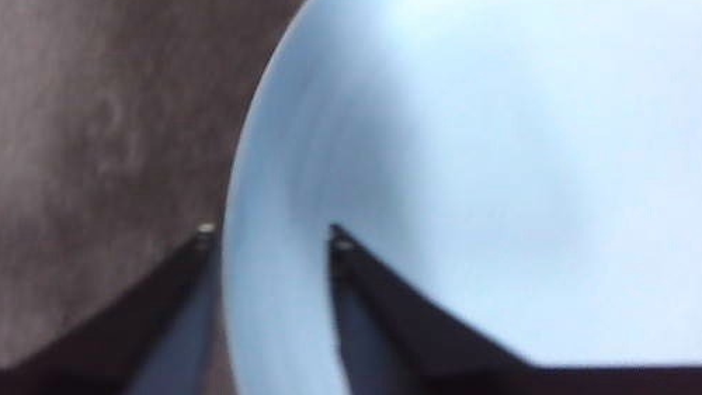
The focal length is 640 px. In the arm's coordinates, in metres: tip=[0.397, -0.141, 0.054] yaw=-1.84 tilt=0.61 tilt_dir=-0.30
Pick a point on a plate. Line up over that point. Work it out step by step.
Plate: at (485, 92)
Going straight down, the gripper lands at: (271, 254)
Offset right in the picture ≈ 0.062 m
Offset up in the picture ≈ 0.046 m
Picture right, in the arm's axes = (cos(yaw), sin(yaw)) = (cos(-1.84), sin(-1.84)) = (-0.266, -0.964)
Picture up, in the arm's axes = (-sin(yaw), cos(yaw)) = (0.964, -0.266)
Move = offset right * picture right + offset up * picture up = 0.062 * (-0.266, -0.964) + 0.046 * (0.964, -0.266) = (0.028, -0.072) m
Goal = tip + move = (0.397, -0.141) + (0.028, -0.072) = (0.425, -0.213) m
Length of the move = sqrt(0.028^2 + (-0.072)^2) = 0.077 m
Lined up already (within 0.02 m)? 0.077 >= 0.02, so no
